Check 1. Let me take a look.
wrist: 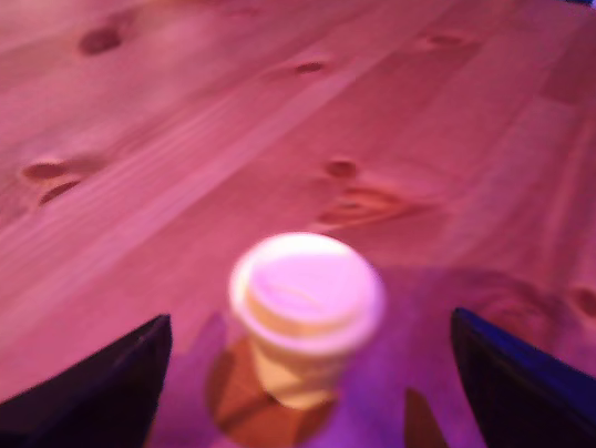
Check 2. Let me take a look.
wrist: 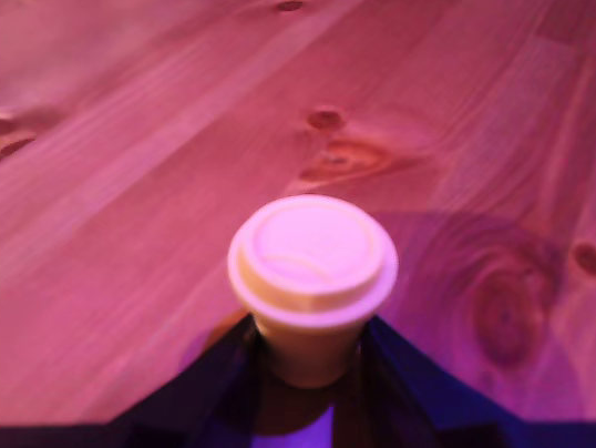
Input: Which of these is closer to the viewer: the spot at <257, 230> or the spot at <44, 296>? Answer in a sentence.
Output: Between the spot at <257, 230> and the spot at <44, 296>, the one more in the foreground is the spot at <257, 230>.
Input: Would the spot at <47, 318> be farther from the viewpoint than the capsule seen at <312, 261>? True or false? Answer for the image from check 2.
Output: true
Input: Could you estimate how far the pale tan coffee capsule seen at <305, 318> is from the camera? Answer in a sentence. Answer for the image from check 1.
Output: Measured from the camera, the pale tan coffee capsule seen at <305, 318> is 11.0 centimetres away.
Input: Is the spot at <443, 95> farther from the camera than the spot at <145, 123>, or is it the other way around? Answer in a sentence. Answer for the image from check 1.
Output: For the spot at <443, 95> versus the spot at <145, 123>, the deeper object is the spot at <443, 95>.
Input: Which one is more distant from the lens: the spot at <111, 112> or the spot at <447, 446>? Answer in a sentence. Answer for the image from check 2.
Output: Of the spot at <111, 112> and the spot at <447, 446>, the one with the larger depth is the spot at <111, 112>.
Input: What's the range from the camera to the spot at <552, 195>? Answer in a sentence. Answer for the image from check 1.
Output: The camera's distance to the spot at <552, 195> comes out to 22.0 centimetres.
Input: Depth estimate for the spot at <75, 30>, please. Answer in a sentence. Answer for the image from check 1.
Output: The camera's distance to the spot at <75, 30> comes out to 32.1 centimetres.
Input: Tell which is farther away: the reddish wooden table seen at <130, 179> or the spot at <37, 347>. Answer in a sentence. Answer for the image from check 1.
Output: Looking at the reddish wooden table seen at <130, 179> and the spot at <37, 347>, the one further back is the reddish wooden table seen at <130, 179>.
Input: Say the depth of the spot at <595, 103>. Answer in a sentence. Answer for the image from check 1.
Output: The range from the camera to the spot at <595, 103> is 28.7 centimetres.
